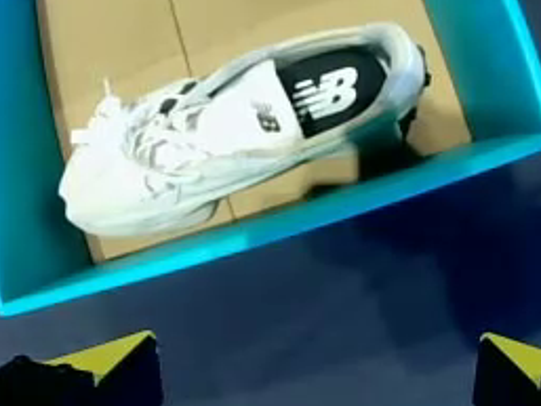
If the two vertical halves of the frame changed places, would the shoe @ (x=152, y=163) be found to the left of the centre line?
[1] no
[2] yes
1
If I push the shoe from its left side, will it move toward the centre or away from the centre of the photo?
[1] away from the centre
[2] toward the centre
2
